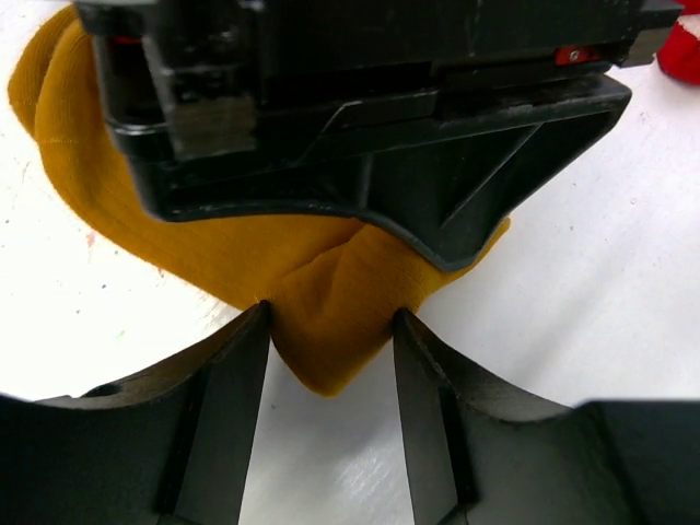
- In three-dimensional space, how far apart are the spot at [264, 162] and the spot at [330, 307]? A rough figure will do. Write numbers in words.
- Three inches
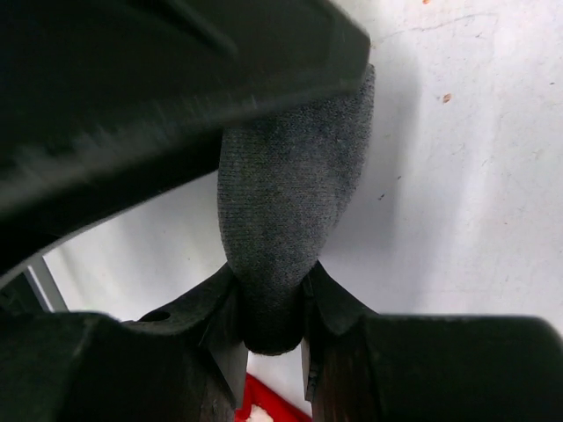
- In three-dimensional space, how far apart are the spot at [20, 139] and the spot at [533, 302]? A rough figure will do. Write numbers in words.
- Six inches
